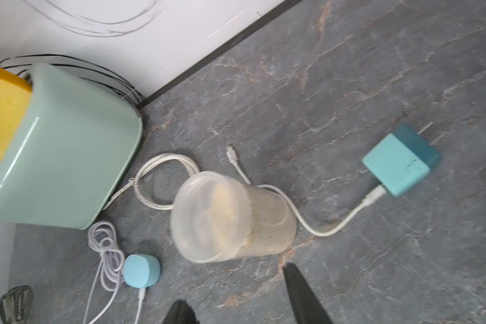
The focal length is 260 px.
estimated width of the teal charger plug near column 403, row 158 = 56 millimetres
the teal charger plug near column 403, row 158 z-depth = 241 millimetres
